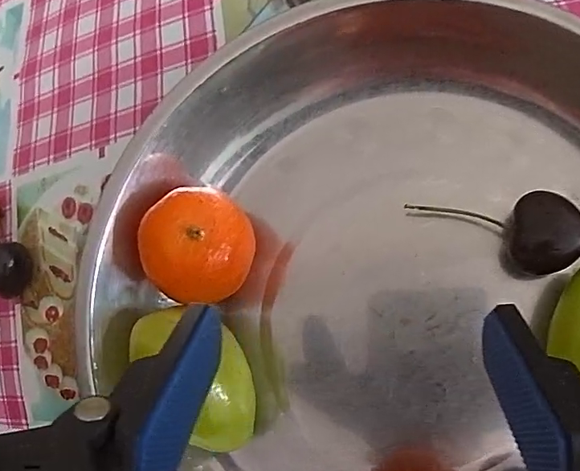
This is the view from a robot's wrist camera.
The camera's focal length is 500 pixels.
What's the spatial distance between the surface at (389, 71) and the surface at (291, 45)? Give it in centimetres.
approx. 3.9 centimetres

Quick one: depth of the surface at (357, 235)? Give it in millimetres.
approx. 178 millimetres

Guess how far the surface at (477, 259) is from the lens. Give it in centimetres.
approx. 16.5 centimetres

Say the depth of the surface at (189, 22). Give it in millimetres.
approx. 216 millimetres

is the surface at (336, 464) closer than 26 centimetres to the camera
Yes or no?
yes

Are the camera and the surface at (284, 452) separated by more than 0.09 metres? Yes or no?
yes

